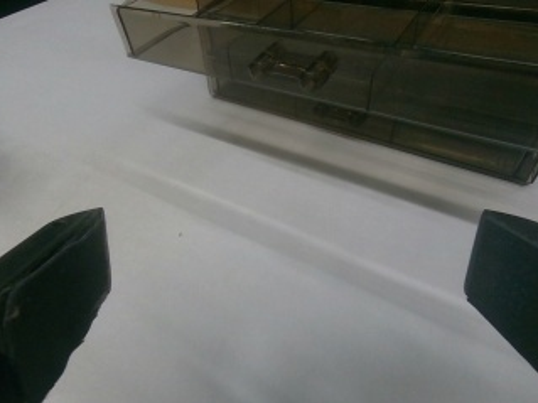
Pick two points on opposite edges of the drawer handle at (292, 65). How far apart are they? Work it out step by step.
Real size ≈ 3.6 cm
Edges: (254, 60), (331, 72)
Apparent size = √((331 − 254)² + (72 − 60)²) = 78 px
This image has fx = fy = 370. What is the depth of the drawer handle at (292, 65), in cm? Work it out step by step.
Depth = focal length × real size / apparent size = 370 × 3.6 / 78 = 17.1 cm
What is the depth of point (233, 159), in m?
0.250
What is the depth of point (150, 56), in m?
0.213
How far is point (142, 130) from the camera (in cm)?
28.4
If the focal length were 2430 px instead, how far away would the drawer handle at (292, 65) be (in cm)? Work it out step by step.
Depth = focal length × real size / apparent size = 2430 × 3.6 / 78 = 112.2 cm
